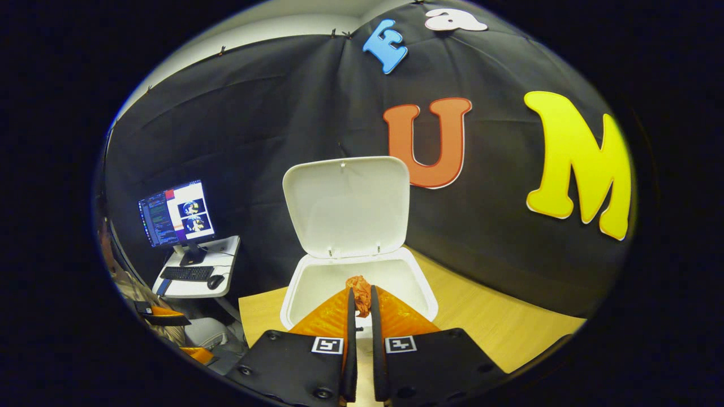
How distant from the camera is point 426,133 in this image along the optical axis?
0.463m

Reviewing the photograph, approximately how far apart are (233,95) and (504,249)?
4.739 feet

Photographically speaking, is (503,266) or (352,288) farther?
(503,266)

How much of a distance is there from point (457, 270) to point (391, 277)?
0.365 m

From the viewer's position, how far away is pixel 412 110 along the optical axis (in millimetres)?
475

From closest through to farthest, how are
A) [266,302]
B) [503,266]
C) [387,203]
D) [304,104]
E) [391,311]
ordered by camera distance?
[391,311]
[387,203]
[503,266]
[266,302]
[304,104]

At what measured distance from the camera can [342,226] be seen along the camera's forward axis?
0.927ft

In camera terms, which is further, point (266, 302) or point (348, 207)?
point (266, 302)

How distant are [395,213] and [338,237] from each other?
101 millimetres

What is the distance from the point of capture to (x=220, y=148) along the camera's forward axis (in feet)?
2.295

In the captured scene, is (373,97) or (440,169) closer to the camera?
(440,169)

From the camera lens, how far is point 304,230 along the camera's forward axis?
281mm

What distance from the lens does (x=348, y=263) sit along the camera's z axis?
293 mm

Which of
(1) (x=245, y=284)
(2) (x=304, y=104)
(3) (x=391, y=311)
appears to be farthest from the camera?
(1) (x=245, y=284)

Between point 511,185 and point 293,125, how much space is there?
920 millimetres

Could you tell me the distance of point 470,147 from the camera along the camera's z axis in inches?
14.09

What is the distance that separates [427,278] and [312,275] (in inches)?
16.71

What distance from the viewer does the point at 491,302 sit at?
0.373 m

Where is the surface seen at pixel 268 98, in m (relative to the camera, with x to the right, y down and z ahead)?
(-0.470, -0.634, 0.655)

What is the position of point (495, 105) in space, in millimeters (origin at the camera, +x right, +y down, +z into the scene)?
(300, -264, 255)

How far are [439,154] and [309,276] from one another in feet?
1.531

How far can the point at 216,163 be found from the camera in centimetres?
70.8

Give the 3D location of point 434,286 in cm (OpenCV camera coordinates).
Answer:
(23.4, 28.6, 50.5)
